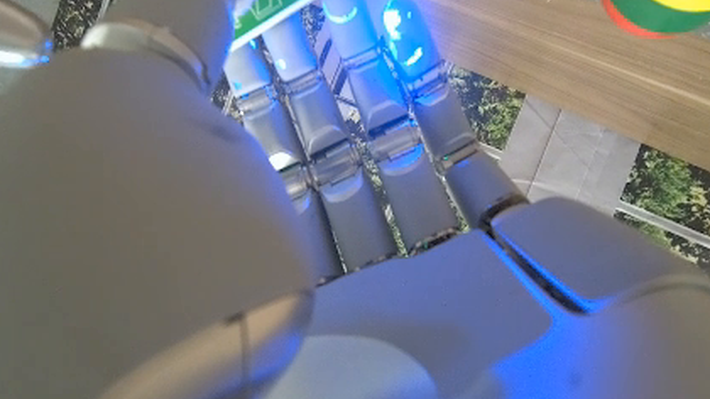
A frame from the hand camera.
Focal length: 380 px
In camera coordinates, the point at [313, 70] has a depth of 5.6 inches.
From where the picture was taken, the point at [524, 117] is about 19.6 inches away.
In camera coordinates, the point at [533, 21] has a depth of 12.5 inches.
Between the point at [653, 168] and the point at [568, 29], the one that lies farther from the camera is the point at [653, 168].
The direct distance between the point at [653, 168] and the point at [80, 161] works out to 22.5 inches.
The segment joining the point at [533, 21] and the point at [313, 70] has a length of 10.4 inches.
